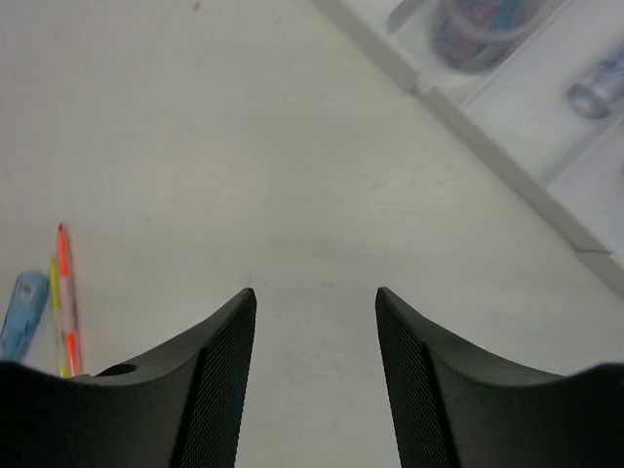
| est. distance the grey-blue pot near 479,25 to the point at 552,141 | 102 millimeters |
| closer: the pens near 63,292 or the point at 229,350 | The point at 229,350 |
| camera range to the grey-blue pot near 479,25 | 242 millimeters |
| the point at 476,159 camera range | 292 millimeters |
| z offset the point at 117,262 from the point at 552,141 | 47 millimeters |
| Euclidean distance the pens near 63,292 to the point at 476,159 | 358 millimeters |
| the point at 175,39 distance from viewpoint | 317 millimeters |
